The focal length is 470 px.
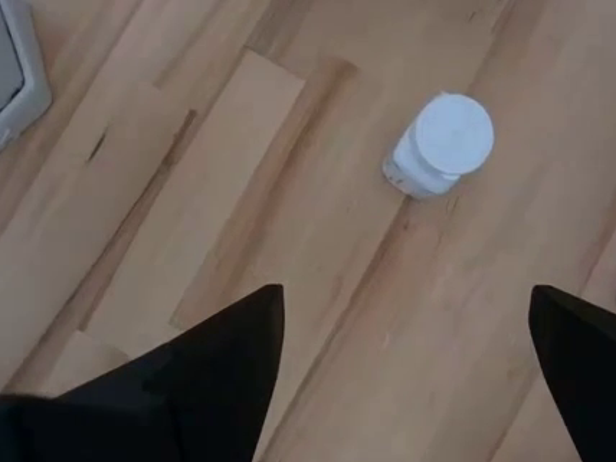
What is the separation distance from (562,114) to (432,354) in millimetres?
186

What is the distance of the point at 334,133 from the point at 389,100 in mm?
42

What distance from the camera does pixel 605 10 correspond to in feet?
0.970

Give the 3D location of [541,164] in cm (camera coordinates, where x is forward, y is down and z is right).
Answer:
(29.8, -4.5, 15.9)

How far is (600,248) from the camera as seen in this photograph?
297 mm

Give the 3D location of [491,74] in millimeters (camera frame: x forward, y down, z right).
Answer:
(299, -106, 123)

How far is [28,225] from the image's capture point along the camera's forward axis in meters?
0.310

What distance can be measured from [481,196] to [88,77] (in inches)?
10.27

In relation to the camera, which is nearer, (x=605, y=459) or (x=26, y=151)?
(x=605, y=459)

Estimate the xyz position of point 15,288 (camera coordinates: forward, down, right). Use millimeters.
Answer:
(311, 35, -178)

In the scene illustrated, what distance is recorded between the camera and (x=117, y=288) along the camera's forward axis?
0.309m

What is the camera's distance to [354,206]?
0.303 meters

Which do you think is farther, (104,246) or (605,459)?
(104,246)

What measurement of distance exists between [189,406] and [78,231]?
0.907 feet

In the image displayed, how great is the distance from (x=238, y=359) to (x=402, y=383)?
0.249 metres

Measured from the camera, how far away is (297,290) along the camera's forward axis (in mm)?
305

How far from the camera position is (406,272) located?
30.2 cm

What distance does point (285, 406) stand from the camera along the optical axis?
0.305 m

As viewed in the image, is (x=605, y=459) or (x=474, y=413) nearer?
(x=605, y=459)

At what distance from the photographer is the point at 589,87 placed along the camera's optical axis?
0.296 meters

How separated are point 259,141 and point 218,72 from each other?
51 millimetres
